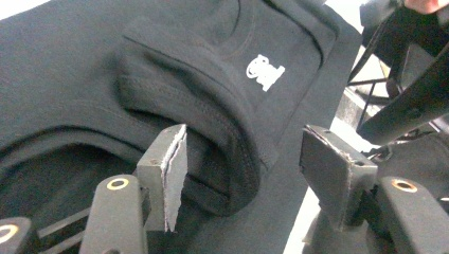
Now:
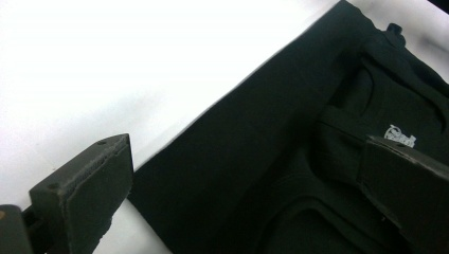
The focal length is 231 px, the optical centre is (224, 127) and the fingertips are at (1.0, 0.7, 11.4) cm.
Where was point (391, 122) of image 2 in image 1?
[259, 51]
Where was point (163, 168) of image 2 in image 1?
out of view
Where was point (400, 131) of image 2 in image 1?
[268, 62]
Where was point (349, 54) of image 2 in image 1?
out of view
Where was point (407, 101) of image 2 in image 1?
[281, 28]
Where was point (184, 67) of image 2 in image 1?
out of view
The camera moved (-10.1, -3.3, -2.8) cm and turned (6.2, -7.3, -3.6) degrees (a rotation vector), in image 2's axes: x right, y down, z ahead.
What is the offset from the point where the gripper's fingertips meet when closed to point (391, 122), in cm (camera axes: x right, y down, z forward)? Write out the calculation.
Match in image 1: (259, 51)
Lens distortion: small
Corrected for the turn = (259, 51) rotated by (-6.2, 7.3, 3.6) degrees = (292, 79)
Shift in x = 292 - 391 = -99 px
Pixels from centre = 292 - 224 = 68 px
Depth = (focal length * move right - pixels from centre * move ahead) / shift = (231 * (-10.1) - 68 * (-2.8)) / (-99) = (-2333.1 - (-190.4)) / (-99) = -2142.7 / (-99) = 21.6 cm
Right of the camera ~ 15.8 cm
Down from the camera ~ -0.5 cm
From the fingertips = (right, down, depth) - fingertips = (15.8, -0.5, 21.6) - (1.0, 0.7, 11.4) = (14.8, -1.2, 10.2) cm
Between the fingers? no
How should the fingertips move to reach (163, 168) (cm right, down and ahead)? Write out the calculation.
Match in image 1: out of view, so can't triangulate
Depth by eye ~ 14.9 cm
Right of the camera = (x - centre x) * depth / focal length = (163 - 224) * 14.9 / 231 = -3.9 cm
Down from the camera = (y - centre y) * depth / focal length = (168 - 127) * 14.9 / 231 = 2.6 cm
From the fingertips = (right, down, depth) - fingertips = (-3.9, 2.6, 14.9) - (1.0, 0.7, 11.4) = (-4.9, 1.9, 3.5) cm
Between the fingers? no
